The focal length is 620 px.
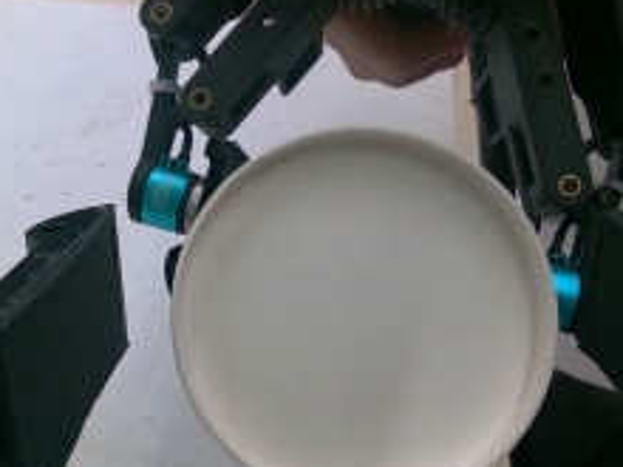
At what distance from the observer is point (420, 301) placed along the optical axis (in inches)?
3.15

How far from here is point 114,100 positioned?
15.06 inches

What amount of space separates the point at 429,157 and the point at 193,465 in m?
0.18

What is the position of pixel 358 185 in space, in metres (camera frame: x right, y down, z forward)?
(0.006, -0.006, 0.080)

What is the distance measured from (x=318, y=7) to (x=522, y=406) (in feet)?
0.32

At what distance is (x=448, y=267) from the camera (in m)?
0.08

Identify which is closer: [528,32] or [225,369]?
[225,369]

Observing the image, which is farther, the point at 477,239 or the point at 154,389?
the point at 154,389

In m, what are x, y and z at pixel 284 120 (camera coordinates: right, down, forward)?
(-0.016, -0.069, 0.373)

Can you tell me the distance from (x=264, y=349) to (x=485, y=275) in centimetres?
3.0

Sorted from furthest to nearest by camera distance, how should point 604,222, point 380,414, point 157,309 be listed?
point 157,309 > point 604,222 > point 380,414

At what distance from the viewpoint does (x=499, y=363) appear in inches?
3.12

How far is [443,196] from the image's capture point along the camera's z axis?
80 mm

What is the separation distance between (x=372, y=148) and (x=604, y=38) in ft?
0.28

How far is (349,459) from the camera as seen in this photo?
7.7 cm

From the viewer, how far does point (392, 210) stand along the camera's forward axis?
0.08 metres

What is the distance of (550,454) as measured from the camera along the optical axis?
0.33 metres

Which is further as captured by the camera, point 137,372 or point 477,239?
point 137,372

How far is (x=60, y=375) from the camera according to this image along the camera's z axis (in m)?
0.08

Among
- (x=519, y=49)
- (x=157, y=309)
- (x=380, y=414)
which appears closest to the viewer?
(x=380, y=414)

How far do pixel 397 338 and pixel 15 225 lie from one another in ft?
0.90

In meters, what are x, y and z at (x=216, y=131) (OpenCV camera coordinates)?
(-0.022, -0.023, 0.141)

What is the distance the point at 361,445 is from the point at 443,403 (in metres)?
0.01
